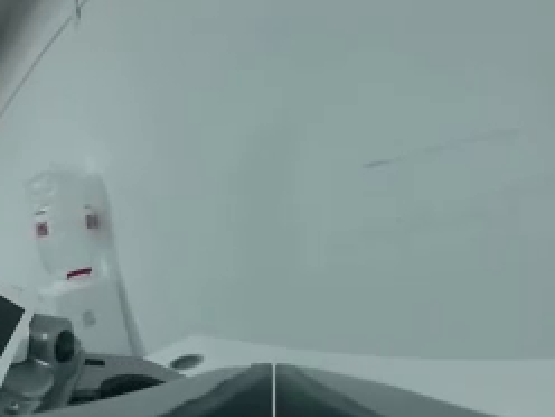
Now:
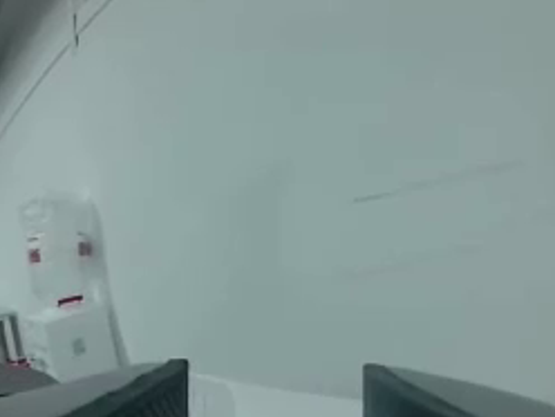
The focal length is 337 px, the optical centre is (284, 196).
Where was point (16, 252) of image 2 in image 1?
[23, 227]
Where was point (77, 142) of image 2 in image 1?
[81, 115]
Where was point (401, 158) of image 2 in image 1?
[411, 123]
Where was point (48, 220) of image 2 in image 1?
[54, 194]
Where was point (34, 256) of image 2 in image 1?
[42, 230]
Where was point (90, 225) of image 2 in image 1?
[97, 198]
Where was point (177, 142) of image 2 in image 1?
[185, 111]
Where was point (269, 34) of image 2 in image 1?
[278, 2]
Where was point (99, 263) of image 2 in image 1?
[107, 235]
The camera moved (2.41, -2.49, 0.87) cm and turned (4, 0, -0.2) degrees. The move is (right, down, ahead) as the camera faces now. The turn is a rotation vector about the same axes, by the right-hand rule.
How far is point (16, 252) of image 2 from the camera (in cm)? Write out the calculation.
Match in image 1: (23, 227)
Lens distortion: too large to triangulate
Depth by eye: about 189.3 cm
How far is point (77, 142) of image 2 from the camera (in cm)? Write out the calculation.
Match in image 1: (81, 115)
Lens distortion: too large to triangulate
Depth by eye: about 136.6 cm
